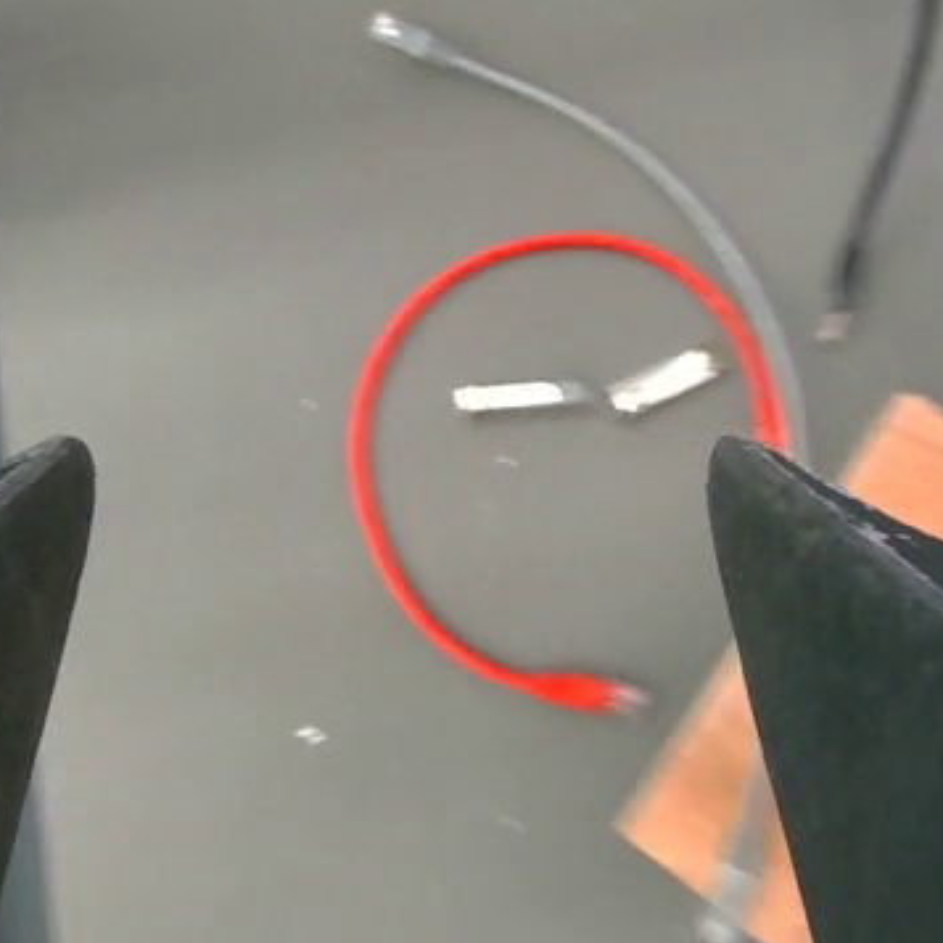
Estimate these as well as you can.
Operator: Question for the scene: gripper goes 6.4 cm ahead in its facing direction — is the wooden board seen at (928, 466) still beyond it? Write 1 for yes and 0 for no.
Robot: 1
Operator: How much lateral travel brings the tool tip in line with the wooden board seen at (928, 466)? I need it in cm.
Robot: right 22.1
